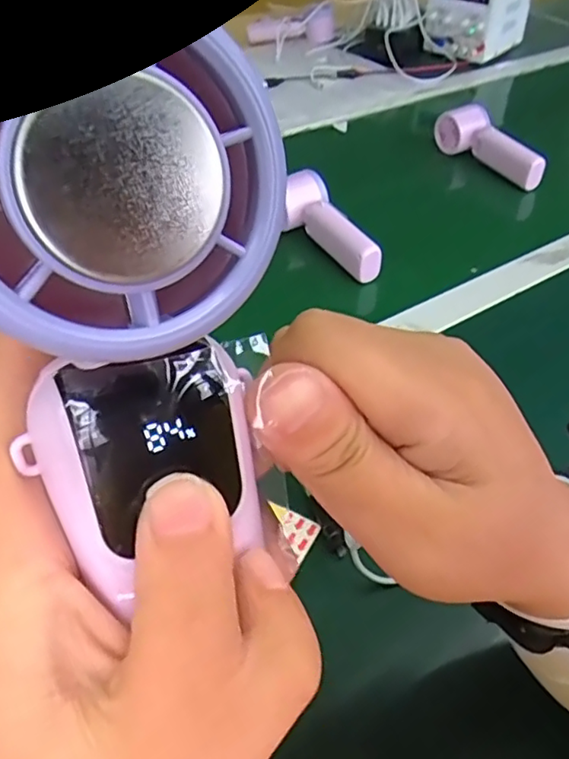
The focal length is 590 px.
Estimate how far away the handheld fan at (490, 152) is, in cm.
78.9
